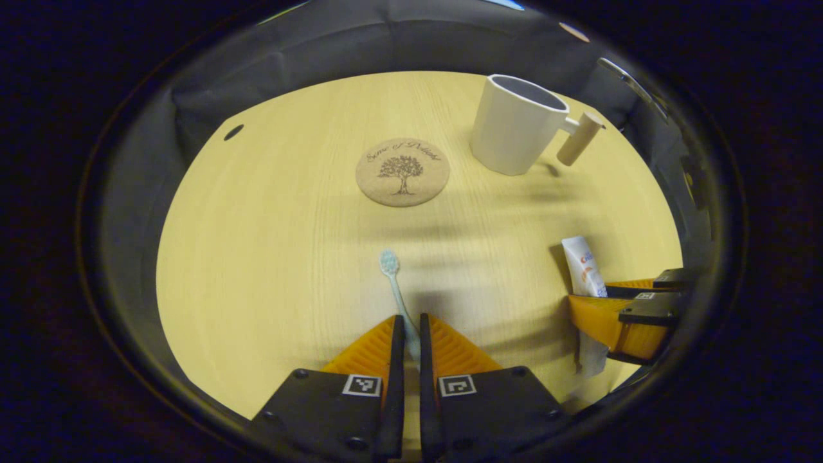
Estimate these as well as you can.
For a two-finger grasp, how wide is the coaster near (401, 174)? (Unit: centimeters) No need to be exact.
roughly 9 centimeters

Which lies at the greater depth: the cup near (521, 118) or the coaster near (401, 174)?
the coaster

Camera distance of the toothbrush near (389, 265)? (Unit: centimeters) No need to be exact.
roughly 16 centimeters

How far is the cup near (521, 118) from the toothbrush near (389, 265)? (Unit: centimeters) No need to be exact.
roughly 18 centimeters

